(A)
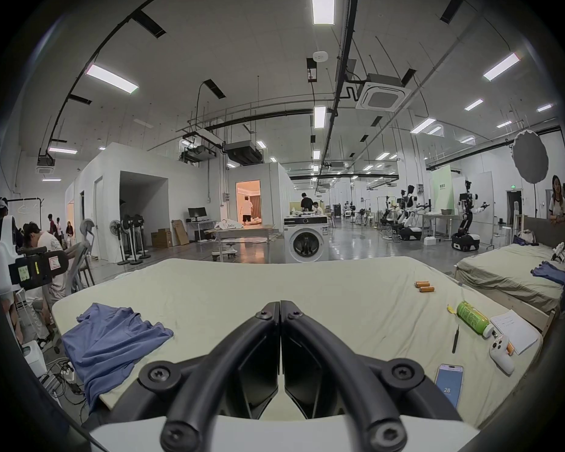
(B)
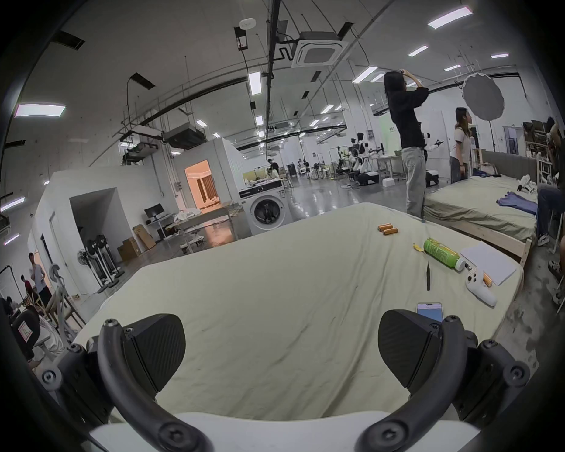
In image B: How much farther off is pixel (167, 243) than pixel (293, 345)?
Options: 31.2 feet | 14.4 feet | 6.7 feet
14.4 feet
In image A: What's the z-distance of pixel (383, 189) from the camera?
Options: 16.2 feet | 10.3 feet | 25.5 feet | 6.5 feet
25.5 feet
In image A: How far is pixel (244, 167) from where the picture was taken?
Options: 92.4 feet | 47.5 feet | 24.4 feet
24.4 feet
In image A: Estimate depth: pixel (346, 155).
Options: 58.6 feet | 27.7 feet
27.7 feet
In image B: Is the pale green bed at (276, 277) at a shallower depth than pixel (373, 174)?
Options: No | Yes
Yes
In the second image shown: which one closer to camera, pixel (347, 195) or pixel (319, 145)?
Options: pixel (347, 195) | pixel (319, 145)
pixel (347, 195)
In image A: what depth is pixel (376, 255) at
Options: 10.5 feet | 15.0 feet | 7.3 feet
10.5 feet
